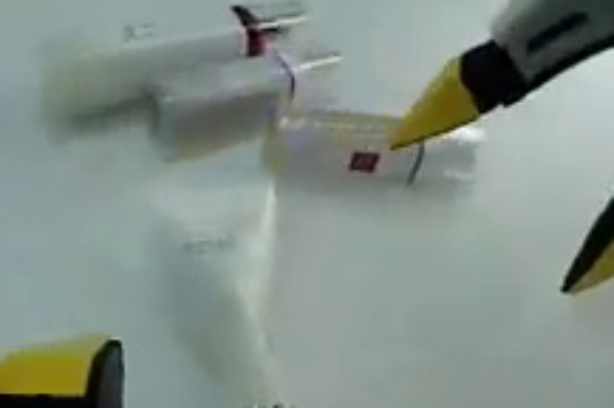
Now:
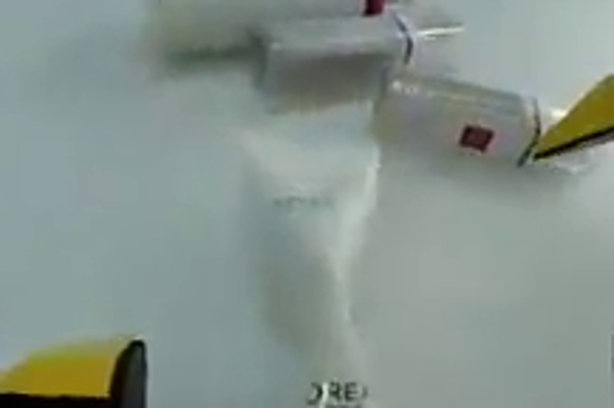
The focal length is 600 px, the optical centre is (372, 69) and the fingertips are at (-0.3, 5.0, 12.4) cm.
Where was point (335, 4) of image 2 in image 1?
[218, 49]
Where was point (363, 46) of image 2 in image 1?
[247, 89]
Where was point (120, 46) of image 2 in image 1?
[21, 111]
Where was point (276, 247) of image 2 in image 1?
[189, 288]
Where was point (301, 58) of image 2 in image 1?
[191, 107]
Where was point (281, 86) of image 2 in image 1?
[176, 135]
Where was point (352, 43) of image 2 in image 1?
[236, 87]
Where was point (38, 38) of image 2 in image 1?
out of view
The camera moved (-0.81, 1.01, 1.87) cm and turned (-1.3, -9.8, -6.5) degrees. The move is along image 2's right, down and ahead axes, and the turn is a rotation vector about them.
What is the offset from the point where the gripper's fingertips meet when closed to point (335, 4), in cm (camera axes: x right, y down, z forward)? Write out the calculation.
Match in image 1: (218, 49)
Lens distortion: small
Corrected for the turn = (218, 49) rotated by (1.3, 9.8, 6.5) degrees = (327, 25)
Disparity in y = 25 - 4 = 21 px
Pixels from centre = 25 - 69 = -44 px
Depth = (focal length × move down - pixels from centre × move ahead) / disparity = (600 × 1.01 - (-44) × 1.87) / 21 = (606 - (-82.28)) / 21 = 688.28 / 21 = 32.8 cm
Right of the camera = (x - centre x) × depth / focal length = (335 - 372) × 32.8 / 600 = -2.0 cm
Down from the camera = (y - centre y) × depth / focal length = (4 - 69) × 32.8 / 600 = -3.6 cm
Offset = (right, down, depth) - fingertips = (-2.0, -3.6, 32.8) - (-0.3, 5.0, 12.4) = (-1.7, -8.6, 20.4) cm
Between the fingers? no
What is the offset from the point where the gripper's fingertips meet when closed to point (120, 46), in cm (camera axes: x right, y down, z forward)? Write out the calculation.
Match in image 1: (21, 111)
Lens distortion: too large to triangulate
Estimated depth ≈ 30.1 cm
Right of the camera ≈ -13.5 cm
Down from the camera ≈ -1.2 cm
Offset = (right, down, depth) - fingertips = (-13.5, -1.2, 30.1) - (-0.3, 5.0, 12.4) = (-13.2, -6.2, 17.7) cm
Between the fingers? no
